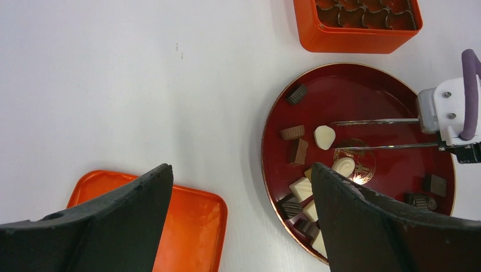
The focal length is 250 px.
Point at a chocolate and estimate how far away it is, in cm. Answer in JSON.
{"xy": [299, 148], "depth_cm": 33.4}
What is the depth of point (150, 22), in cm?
36.4
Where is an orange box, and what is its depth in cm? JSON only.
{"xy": [321, 38], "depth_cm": 36.9}
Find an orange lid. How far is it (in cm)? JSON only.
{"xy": [189, 251], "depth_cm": 30.0}
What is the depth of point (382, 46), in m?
0.403
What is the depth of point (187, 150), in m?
0.330
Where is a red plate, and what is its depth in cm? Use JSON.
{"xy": [354, 93], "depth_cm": 39.5}
